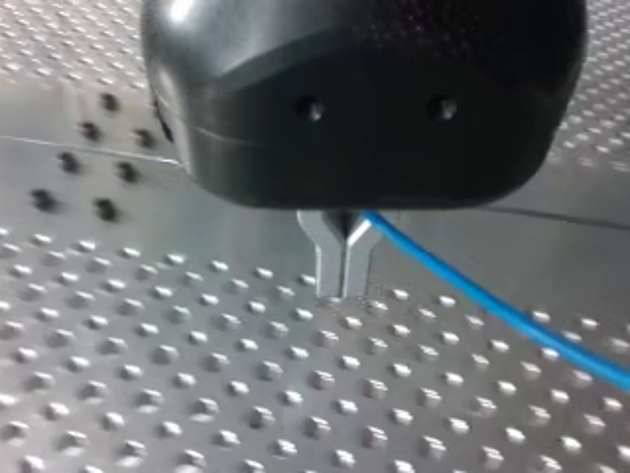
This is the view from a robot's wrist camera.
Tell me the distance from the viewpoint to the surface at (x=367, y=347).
approx. 9.4 inches
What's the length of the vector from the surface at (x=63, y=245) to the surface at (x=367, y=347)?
approx. 5.5 inches
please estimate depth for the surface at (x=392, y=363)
approx. 9.2 inches
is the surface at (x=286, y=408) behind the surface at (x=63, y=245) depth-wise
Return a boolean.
false
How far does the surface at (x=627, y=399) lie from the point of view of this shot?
approx. 9.1 inches
